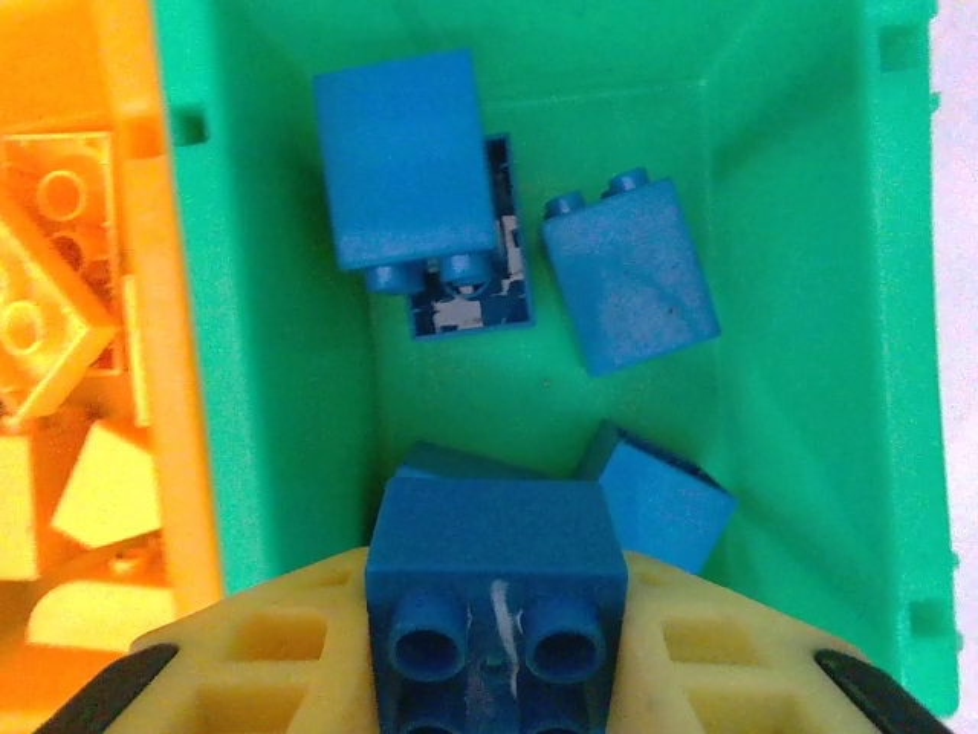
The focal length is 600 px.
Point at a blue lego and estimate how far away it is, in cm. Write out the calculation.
Position in the image: (495, 557)
Edge pixels: (365, 591), (627, 591)
Span in the image = 627 - 365 = 262 px
Real span ≈ 3.1 cm
Distance = focal length · real span / span in the image = 600 · 3.1 / 262 = 7.1 cm
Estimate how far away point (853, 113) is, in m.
0.095
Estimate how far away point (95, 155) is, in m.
0.157
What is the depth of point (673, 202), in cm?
13.6
